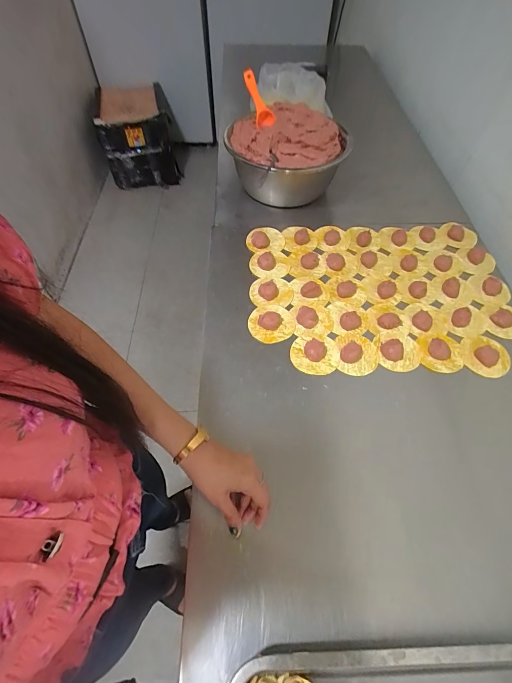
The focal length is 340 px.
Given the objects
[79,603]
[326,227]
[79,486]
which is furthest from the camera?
[326,227]

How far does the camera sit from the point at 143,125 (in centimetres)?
191.7

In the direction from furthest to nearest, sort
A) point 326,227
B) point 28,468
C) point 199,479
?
1. point 326,227
2. point 199,479
3. point 28,468

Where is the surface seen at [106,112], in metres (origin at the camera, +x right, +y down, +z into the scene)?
(-0.830, -1.275, 1.908)

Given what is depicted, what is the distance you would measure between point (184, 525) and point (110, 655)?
2.349ft

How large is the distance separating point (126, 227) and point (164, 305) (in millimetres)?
630

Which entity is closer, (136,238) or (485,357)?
(485,357)

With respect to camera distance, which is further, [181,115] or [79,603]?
[181,115]

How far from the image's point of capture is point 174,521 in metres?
1.115

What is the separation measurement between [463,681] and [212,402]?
1.418ft

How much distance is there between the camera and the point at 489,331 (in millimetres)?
617

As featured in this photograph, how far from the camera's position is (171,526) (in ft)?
3.755

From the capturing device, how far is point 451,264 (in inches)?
27.43

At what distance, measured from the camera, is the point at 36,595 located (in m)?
0.217

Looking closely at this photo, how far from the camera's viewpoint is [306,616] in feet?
1.337

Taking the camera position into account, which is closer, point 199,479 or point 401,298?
point 199,479

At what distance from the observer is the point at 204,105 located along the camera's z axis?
2.435 metres

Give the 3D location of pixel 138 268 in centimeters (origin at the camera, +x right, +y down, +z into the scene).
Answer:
(-63.6, -39.7, 186.1)

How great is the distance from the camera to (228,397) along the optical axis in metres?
0.554

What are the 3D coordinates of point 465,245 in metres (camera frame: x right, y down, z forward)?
(0.445, -0.204, 0.730)

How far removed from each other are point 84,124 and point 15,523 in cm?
225.6

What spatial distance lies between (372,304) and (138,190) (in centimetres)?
189.9

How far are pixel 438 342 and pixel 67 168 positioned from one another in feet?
6.726
